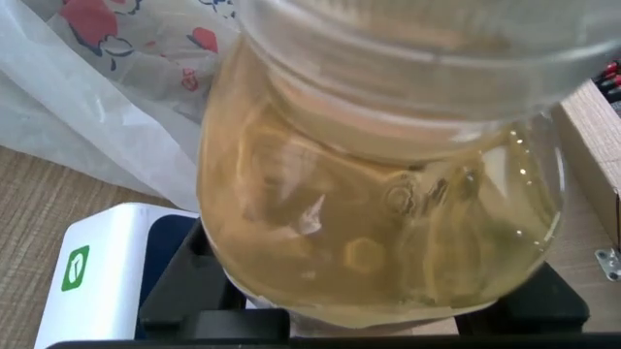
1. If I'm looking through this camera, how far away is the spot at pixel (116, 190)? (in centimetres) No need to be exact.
Close to 19 centimetres.
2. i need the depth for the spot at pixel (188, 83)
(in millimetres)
Roughly 259 millimetres from the viewpoint.
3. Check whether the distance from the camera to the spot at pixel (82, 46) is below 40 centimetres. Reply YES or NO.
YES
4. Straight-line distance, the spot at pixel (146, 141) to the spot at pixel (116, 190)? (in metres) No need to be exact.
Roughly 0.06 metres.
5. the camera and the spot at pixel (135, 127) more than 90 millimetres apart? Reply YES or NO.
YES
